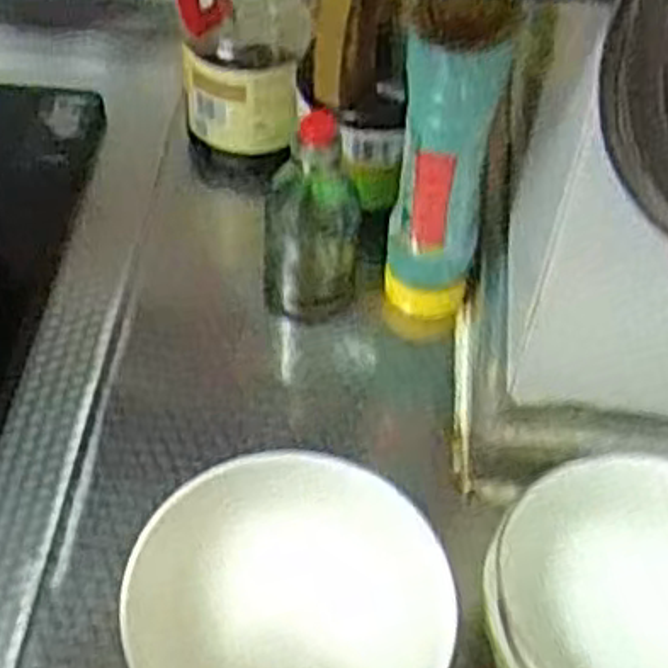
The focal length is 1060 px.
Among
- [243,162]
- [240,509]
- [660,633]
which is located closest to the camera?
[660,633]

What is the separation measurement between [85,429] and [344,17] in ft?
0.974

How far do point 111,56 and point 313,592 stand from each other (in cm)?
54.3

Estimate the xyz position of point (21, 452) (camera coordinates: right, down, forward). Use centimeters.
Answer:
(-18.9, 7.2, 62.8)

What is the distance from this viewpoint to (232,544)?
53.5 cm

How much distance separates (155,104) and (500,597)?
22.53 inches

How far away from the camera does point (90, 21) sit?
87.3cm

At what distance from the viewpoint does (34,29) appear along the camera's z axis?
0.874 m

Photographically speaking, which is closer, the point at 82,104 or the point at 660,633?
the point at 660,633

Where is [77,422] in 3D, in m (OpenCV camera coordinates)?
(-0.158, 0.055, 0.644)

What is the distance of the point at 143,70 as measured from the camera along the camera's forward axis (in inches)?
35.32

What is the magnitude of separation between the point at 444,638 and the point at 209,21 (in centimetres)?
43.4

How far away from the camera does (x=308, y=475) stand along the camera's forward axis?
1.765ft

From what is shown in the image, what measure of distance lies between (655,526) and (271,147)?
38.8 centimetres

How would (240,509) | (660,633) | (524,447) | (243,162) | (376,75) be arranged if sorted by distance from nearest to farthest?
(660,633) < (240,509) < (524,447) < (376,75) < (243,162)

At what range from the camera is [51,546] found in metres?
0.592

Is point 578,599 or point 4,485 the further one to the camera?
point 4,485

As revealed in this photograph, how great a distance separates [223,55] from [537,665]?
1.470 feet

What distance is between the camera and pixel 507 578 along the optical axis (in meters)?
0.517

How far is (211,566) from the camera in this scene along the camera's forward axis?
0.533m

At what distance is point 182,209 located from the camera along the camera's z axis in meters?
0.834

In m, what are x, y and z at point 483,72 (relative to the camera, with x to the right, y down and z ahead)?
(0.076, -0.134, 0.551)
